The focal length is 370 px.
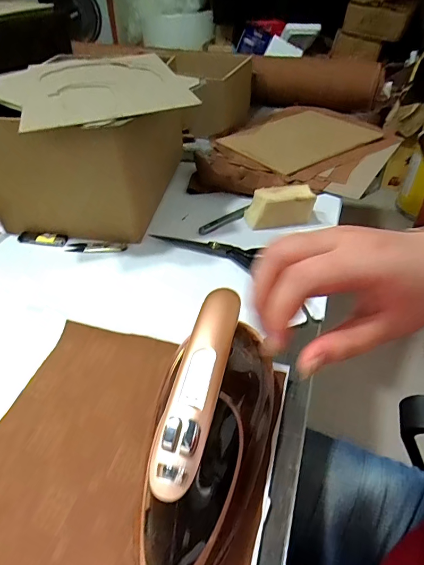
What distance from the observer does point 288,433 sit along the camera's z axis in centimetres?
38.1

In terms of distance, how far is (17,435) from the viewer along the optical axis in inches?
15.29

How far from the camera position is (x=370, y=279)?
0.690ft

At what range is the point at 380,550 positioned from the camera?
0.412m

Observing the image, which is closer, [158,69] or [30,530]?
[30,530]

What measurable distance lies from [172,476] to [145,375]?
19.4cm

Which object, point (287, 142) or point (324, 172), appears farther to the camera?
point (287, 142)

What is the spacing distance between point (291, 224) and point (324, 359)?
0.455 m

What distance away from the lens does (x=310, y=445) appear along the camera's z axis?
0.482 meters

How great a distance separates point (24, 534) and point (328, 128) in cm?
101.9

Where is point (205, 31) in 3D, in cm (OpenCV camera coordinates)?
(-3.0, -113.9, 168.3)

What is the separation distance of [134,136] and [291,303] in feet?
1.197

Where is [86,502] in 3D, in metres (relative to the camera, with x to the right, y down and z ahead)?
(-0.115, 0.202, 0.341)

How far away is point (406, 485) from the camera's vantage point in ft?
1.482

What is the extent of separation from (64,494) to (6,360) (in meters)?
0.178

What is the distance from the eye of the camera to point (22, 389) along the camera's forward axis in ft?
1.387

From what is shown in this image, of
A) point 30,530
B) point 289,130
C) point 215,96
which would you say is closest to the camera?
point 30,530

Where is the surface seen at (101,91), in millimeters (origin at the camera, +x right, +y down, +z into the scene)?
(-163, -283, 548)

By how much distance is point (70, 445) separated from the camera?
0.379 metres

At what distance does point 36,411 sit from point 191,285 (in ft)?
0.856

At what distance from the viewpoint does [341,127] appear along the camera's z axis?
0.962m

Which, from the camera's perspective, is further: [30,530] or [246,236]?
[246,236]

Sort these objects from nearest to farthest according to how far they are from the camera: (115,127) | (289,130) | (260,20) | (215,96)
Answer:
1. (115,127)
2. (215,96)
3. (289,130)
4. (260,20)
